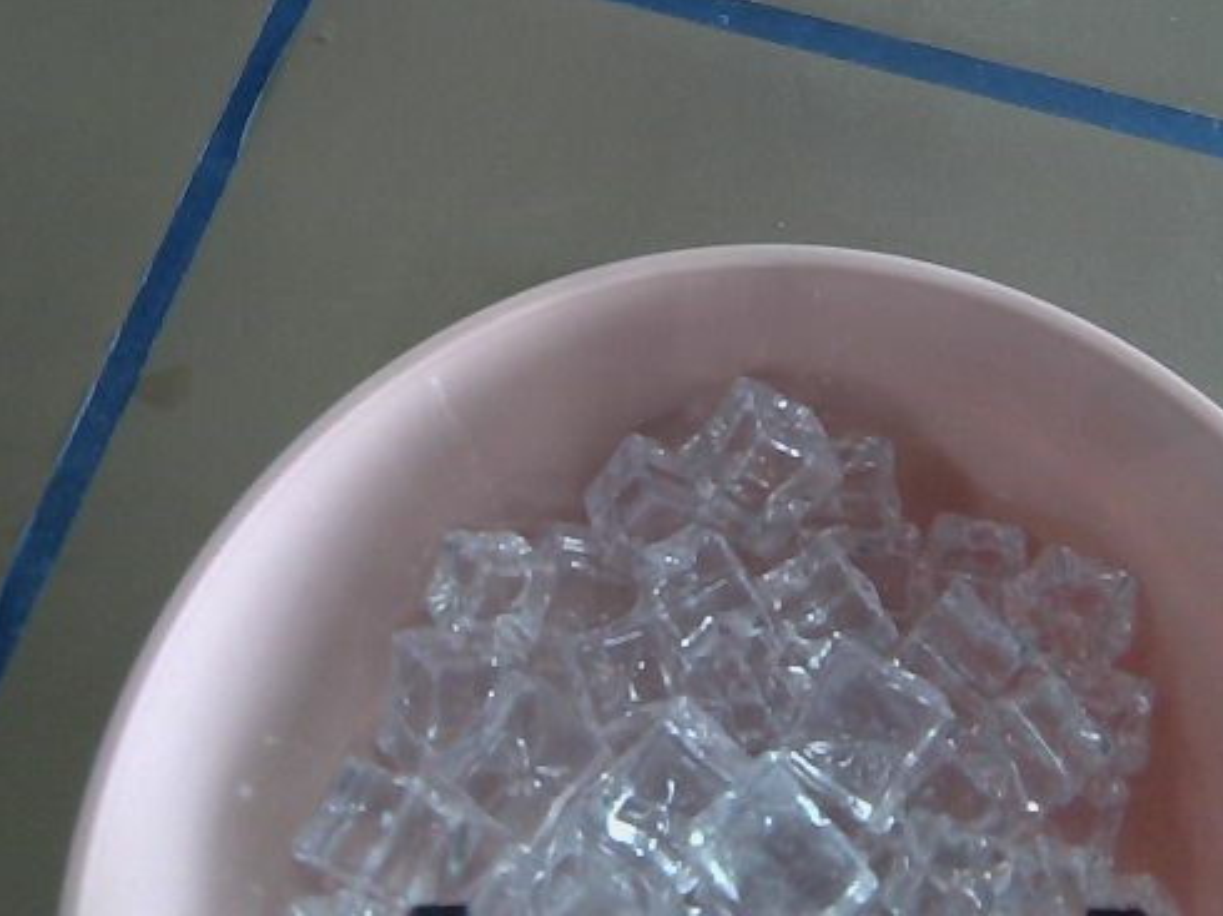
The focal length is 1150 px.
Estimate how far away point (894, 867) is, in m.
0.209
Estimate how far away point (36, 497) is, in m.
0.280
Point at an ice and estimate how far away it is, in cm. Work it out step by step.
Location: (1067, 597)
Edges: (1051, 655), (1090, 561)
Size in the image = sqrt((1090 - 1051)**2 + (655 - 561)**2) = 102 px
True size ~ 2.0 cm
Distance = focal length * true size / size in the image = 1150 * 2.0 / 102 = 22.5 cm
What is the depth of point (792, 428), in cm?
23.1
